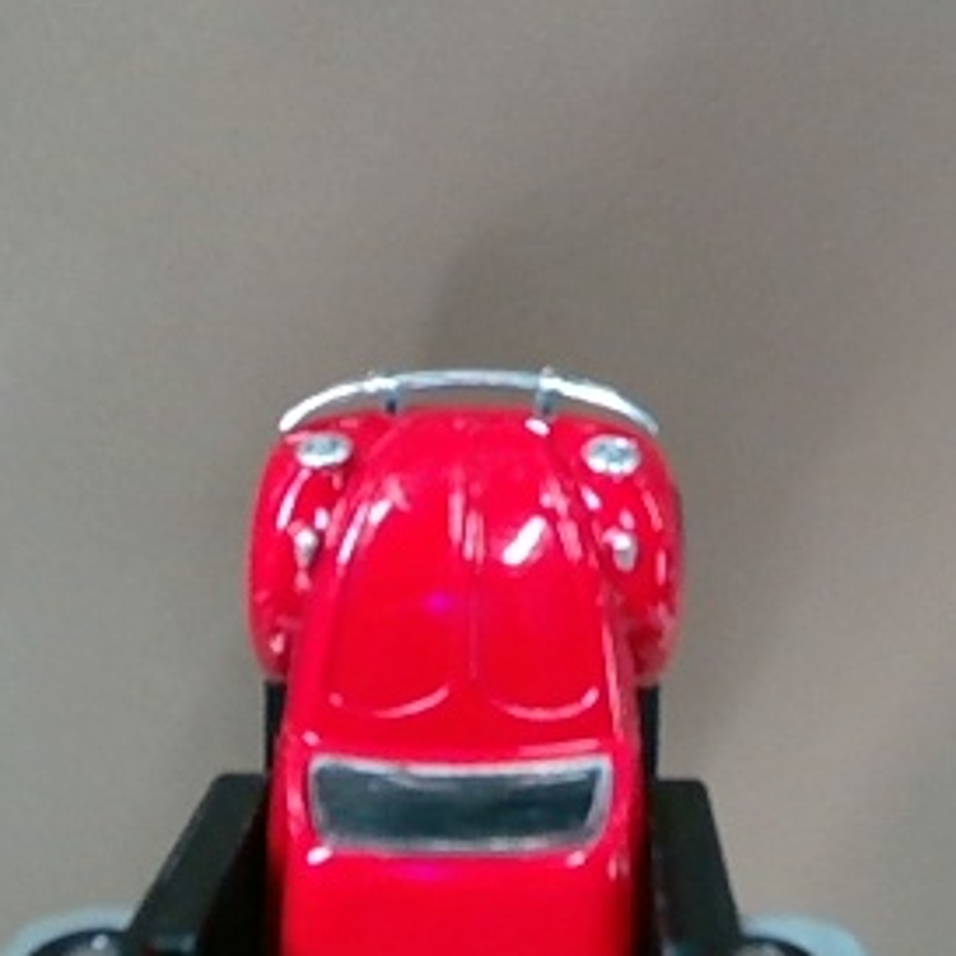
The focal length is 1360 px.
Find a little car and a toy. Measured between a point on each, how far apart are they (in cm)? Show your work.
Little car: at (463, 537), depth ≈ 13.2 cm
Toy: at (470, 912), depth ≈ 12.2 cm
Difference across the image ≈ 3.3 cm
Depth difference = 13.2 − 12.2 = 1.0 cm
Distance = √(difference across the image² + depth difference²) = √(3.3² + 1.0²) = 3.4 cm
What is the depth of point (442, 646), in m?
0.129
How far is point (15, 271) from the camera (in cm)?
21.0
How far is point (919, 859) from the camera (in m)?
0.257
